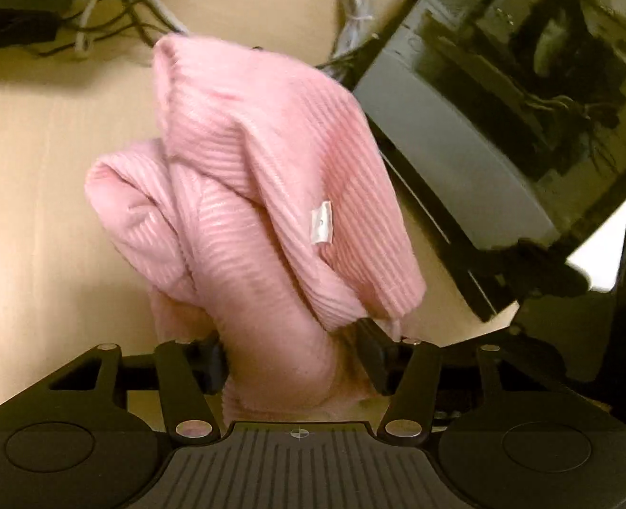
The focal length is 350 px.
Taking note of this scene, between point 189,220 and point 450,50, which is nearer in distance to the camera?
point 189,220

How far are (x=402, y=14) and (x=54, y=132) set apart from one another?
18.57 inches

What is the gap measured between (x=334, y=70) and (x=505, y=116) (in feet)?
0.968

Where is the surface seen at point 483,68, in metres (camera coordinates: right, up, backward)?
(0.208, 0.220, -0.351)

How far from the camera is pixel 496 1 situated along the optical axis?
317mm

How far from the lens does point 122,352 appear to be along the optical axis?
0.158m

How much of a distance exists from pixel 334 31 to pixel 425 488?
58.3 cm

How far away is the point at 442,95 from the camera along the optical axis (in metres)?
0.388

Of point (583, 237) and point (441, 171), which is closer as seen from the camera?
point (583, 237)

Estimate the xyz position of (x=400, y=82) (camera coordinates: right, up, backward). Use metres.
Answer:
(0.119, 0.229, -0.431)

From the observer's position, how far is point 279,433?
63 mm

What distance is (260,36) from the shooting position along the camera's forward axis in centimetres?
44.0

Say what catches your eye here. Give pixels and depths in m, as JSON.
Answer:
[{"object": "wooden worktop", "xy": [2, 211], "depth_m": 0.153}, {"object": "bunched pink ribbed garment", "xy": [249, 192], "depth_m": 0.123}]

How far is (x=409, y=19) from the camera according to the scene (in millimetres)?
414

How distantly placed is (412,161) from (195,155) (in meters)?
0.354

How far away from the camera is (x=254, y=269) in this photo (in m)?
0.121

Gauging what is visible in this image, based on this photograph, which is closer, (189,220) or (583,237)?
(189,220)

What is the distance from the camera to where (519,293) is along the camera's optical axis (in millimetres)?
319
